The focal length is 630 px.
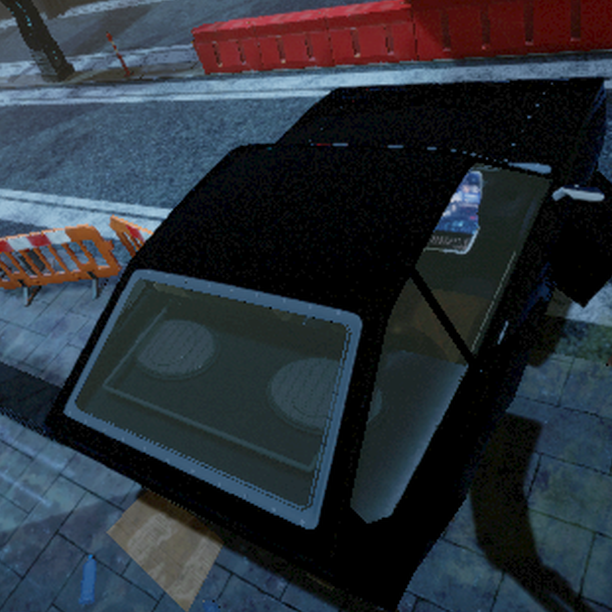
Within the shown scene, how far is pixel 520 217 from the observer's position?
386cm

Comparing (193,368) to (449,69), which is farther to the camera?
(449,69)

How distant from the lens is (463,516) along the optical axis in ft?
15.0

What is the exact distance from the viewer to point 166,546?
501 cm

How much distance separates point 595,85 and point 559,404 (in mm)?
2292

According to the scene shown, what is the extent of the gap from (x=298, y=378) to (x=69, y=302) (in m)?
5.30

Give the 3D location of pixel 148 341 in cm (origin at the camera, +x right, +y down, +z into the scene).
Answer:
(-96, 20, 375)

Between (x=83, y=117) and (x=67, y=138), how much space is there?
2.57 feet

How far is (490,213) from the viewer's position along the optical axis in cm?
387

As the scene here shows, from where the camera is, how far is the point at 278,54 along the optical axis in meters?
10.3

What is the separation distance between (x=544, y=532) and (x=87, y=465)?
12.5 feet

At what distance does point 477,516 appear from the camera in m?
4.55

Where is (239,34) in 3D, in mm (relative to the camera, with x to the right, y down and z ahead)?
(-1179, -4699, 10405)

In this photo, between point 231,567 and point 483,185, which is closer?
point 483,185

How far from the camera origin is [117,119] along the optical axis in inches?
442

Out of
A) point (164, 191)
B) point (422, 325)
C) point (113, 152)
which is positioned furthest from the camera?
point (113, 152)

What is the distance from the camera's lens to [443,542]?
14.8 ft

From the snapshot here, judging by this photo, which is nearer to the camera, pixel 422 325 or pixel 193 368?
pixel 193 368

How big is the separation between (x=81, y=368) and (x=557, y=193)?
9.44ft

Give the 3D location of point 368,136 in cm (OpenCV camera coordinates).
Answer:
(45, -129, 471)

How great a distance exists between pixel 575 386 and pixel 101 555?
3.91m

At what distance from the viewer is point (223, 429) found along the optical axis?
3.23 meters

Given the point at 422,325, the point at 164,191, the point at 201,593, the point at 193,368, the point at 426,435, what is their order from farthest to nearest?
1. the point at 164,191
2. the point at 201,593
3. the point at 422,325
4. the point at 193,368
5. the point at 426,435
